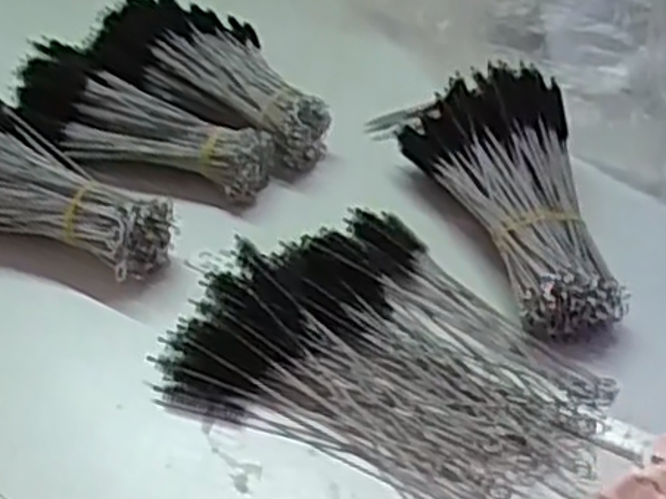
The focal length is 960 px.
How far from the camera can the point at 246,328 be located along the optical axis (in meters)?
0.53

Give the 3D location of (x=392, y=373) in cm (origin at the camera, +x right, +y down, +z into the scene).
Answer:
(3.2, 6.7, 52.1)

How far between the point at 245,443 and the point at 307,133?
10.30 inches

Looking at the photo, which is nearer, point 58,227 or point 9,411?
point 9,411

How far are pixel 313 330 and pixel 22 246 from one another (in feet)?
0.70

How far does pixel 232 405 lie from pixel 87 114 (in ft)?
0.93

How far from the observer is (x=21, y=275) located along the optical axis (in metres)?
0.62

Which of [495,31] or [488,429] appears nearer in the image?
[488,429]

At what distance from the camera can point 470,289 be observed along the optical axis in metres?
0.57

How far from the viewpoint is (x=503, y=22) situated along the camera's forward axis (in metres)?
0.73

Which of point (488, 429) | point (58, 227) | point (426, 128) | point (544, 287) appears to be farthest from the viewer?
point (426, 128)

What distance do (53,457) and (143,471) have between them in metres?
0.05

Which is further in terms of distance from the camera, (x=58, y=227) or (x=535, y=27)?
(x=535, y=27)

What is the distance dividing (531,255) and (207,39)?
33.2 cm

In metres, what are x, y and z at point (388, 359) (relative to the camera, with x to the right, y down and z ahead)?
(0.030, 0.061, 0.529)

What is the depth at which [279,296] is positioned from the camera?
54.8 centimetres

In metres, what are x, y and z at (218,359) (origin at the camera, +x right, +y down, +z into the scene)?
(-0.063, 0.061, 0.526)

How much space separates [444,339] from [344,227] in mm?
103

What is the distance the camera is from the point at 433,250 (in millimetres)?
603

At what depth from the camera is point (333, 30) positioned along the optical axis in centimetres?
90.4

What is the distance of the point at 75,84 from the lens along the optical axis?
69.9 cm

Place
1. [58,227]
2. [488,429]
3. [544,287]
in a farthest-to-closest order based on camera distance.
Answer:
[58,227] > [544,287] > [488,429]

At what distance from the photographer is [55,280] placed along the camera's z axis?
61.1 cm
